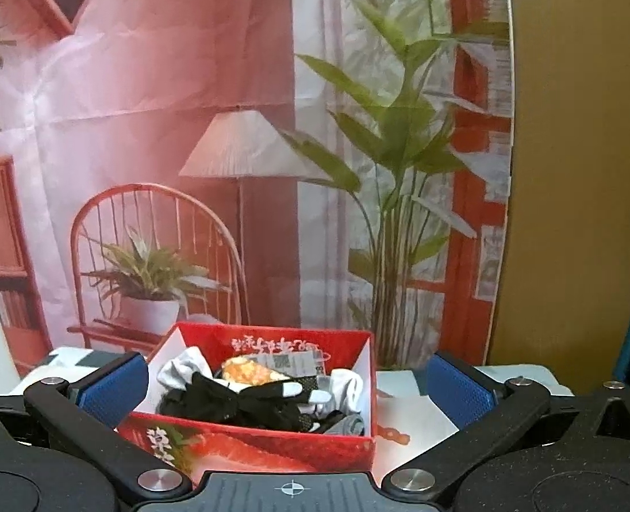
1. Which is more close to camera, the glove located at (294, 390) or the spot at pixel (417, 246)?
glove located at (294, 390)
2. Give me the depth of the white sock located at (184, 366). Give it in cm.
53.6
3. Depth reading at the spot at pixel (217, 398)? Give it in cm.
50.8
4. Who is nearer to the camera, the red box located at (250, 450) or the spot at pixel (234, 374)?
red box located at (250, 450)
5. Depth check: which is nearer the camera, the spot at pixel (235, 292) or the spot at pixel (176, 53)?
spot at pixel (176, 53)
6. Estimate the real-world distance between the white sock located at (184, 366) and the glove located at (294, 390). Give it in cm.
14.8
7. Can you tell how far the spot at pixel (610, 322) is from the camera? Give it in cm.
64.6
